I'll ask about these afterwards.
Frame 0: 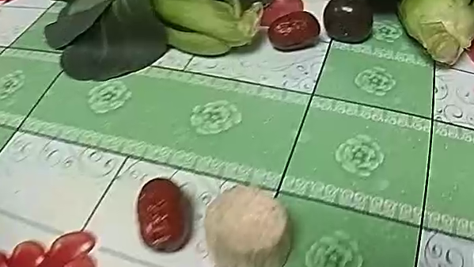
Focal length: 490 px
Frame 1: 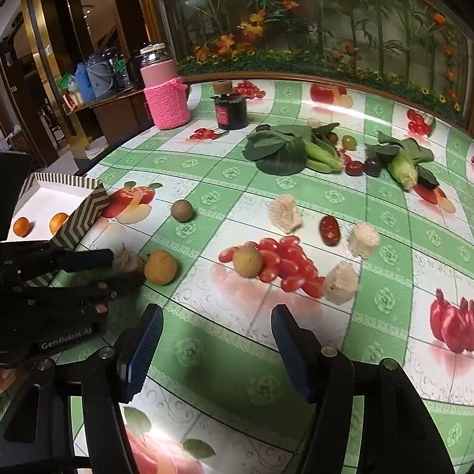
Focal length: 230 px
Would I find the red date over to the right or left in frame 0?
Left
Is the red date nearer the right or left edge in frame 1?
Right
